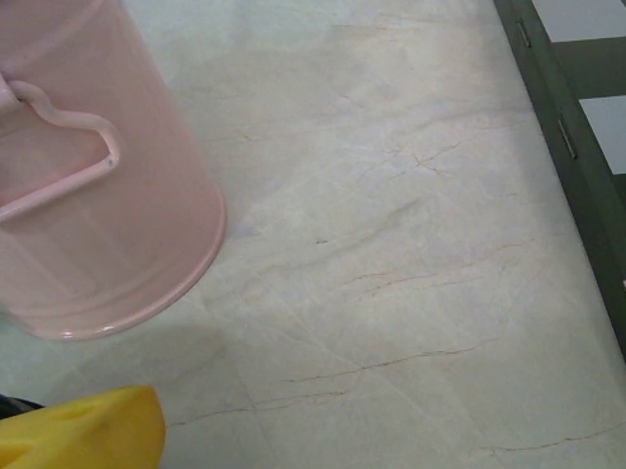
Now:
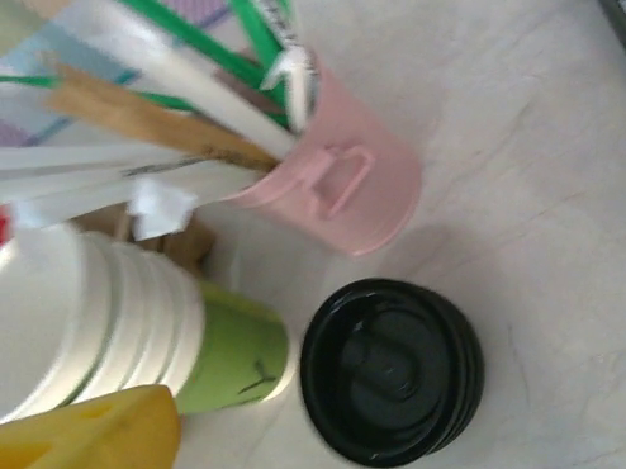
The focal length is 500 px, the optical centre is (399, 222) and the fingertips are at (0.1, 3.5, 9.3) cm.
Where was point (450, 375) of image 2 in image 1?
out of view
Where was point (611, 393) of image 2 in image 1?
out of view
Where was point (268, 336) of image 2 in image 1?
out of view
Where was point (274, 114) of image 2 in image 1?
out of view
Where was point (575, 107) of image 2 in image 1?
[479, 225]
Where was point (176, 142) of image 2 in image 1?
out of view
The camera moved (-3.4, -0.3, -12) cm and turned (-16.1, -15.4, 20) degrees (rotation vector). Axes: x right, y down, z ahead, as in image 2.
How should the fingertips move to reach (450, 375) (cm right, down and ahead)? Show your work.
In image 1: out of view, so can't triangulate
Depth by eye ≈ 23.9 cm
Right of the camera = (x - centre x) × depth / focal length = (450 - 399) × 23.9 / 500 = 2.4 cm
Down from the camera = (y - centre y) × depth / focal length = (375 - 222) × 23.9 / 500 = 7.3 cm
From the fingertips = (right, down, depth) - fingertips = (2.4, 7.3, 23.9) - (0.1, 3.5, 9.3) = (2.3, 3.8, 14.6) cm
If I closed now, would that point be between the fingertips? no
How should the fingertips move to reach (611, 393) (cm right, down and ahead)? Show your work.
In image 1: out of view, so can't triangulate
Depth by eye ≈ 24.3 cm
Right of the camera = (x - centre x) × depth / focal length = (611 - 399) × 24.3 / 500 = 10.3 cm
Down from the camera = (y - centre y) × depth / focal length = (393 - 222) × 24.3 / 500 = 8.3 cm
From the fingertips = (right, down, depth) - fingertips = (10.3, 8.3, 24.3) - (0.1, 3.5, 9.3) = (10.2, 4.8, 15.0) cm
If I closed now, would that point be between the fingertips? no
